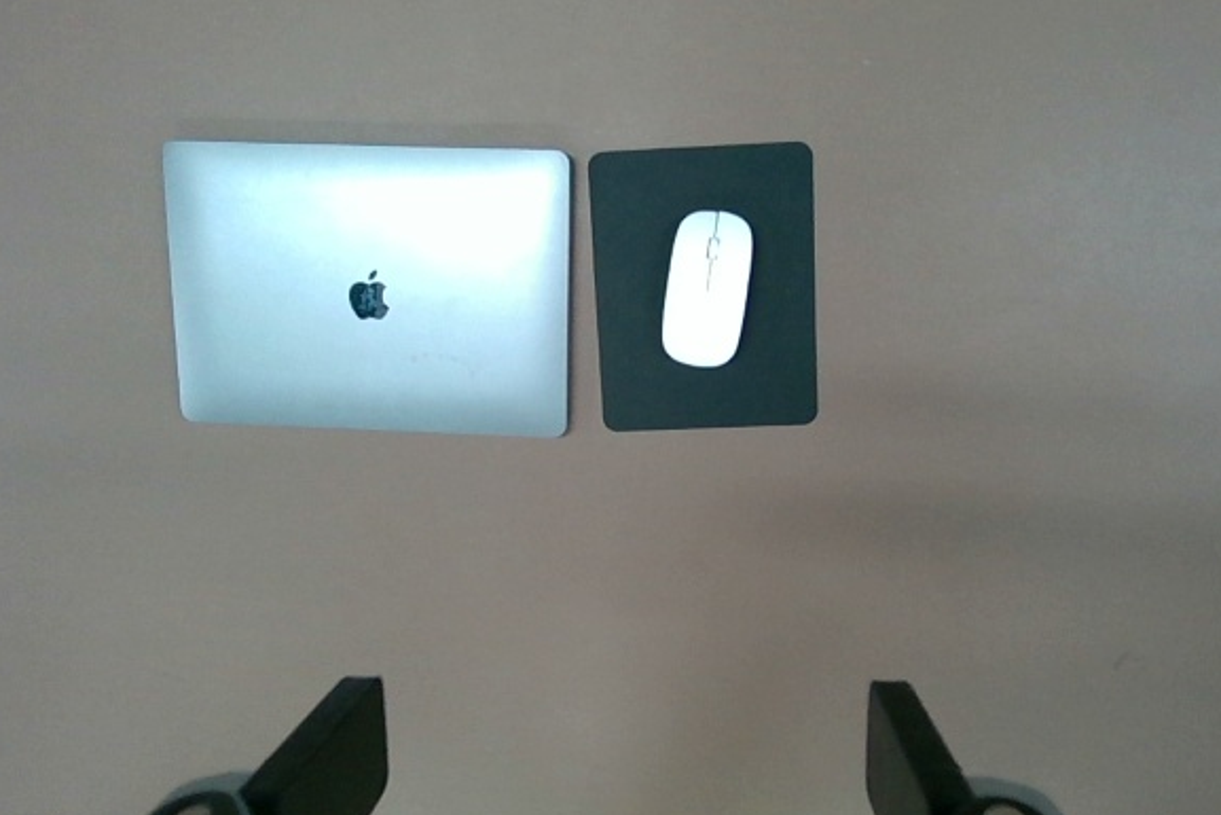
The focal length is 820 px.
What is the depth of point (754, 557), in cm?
65.0
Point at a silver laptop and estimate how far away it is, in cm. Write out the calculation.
Location: (362, 286)
Edges: (173, 283), (568, 294)
Size in the image = √((568 - 173)² + (294 - 283)²) = 395 px
True size ≈ 30.3 cm
Distance from the camera = focal length × true size / size in the image = 820 × 30.3 / 395 = 62.9 cm
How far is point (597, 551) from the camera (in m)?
0.652
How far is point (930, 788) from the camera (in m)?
0.116
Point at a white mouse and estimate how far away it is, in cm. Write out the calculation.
Location: (709, 255)
Edges: (697, 367), (716, 212)
Size in the image = √((716 - 697)² + (367 - 212)²) = 156 px
True size ≈ 11.4 cm
Distance from the camera = focal length × true size / size in the image = 820 × 11.4 / 156 = 59.9 cm
